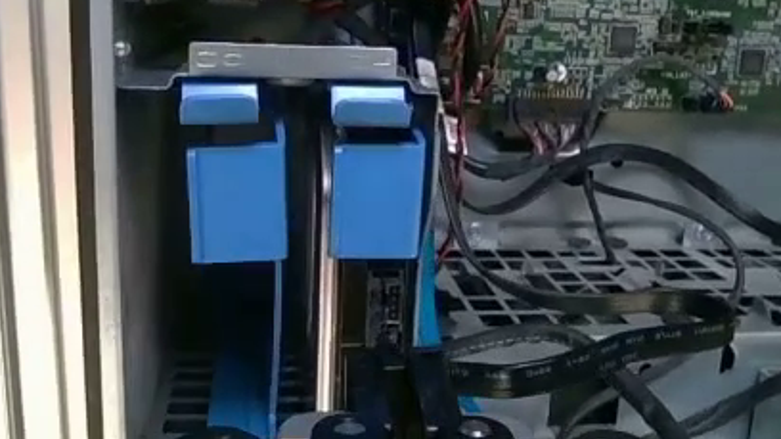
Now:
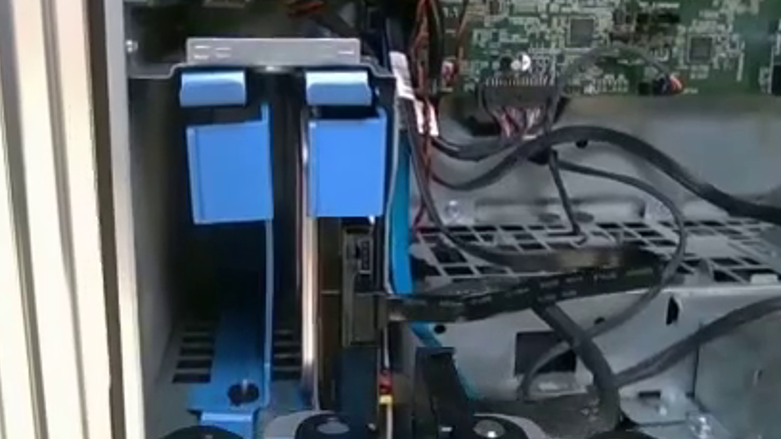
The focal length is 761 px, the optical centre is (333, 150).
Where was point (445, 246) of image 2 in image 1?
[468, 274]
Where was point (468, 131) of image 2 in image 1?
[493, 146]
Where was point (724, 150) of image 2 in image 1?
[771, 173]
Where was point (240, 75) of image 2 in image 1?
[252, 88]
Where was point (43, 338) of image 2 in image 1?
[23, 363]
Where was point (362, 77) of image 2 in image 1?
[398, 94]
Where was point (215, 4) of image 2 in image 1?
[221, 2]
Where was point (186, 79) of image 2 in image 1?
[188, 91]
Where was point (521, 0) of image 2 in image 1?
[558, 5]
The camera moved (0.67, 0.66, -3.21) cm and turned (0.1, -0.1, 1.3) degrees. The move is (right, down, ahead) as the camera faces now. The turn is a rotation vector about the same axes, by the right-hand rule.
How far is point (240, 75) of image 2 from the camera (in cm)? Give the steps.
In image 1: (252, 88)
Lens distortion: small
Without the rotation = (252, 88) rotated by (-0.1, 0.1, -1.3) degrees = (252, 91)
Parallax in y = 91 − 75 = 16 px
Pixels from centre = 91 − 150 = -59 px
Depth = (focal length × move down − pixels from centre × move ahead) ÷ parallax = (761 × 0.66 − (-59) × (-3.21)) ÷ 16 = (502.26 − 189.39) ÷ 16 = 312.87 ÷ 16 = 19.6 cm
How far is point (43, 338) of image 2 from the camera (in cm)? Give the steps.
In image 1: (23, 363)
Lens distortion: small
Without the rotation = (23, 363) rotated by (-0.1, 0.1, -1.3) degrees = (29, 371)
Parallax in y = 371 − 338 = 33 px
Pixels from centre = 371 − 150 = 221 px
Depth = (focal length × move down − pixels from centre × move ahead) ÷ parallax = (761 × 0.66 − 221 × (-3.21)) ÷ 33 = (502.26 − (-709.41)) ÷ 33 = 1211.67 ÷ 33 = 36.7 cm
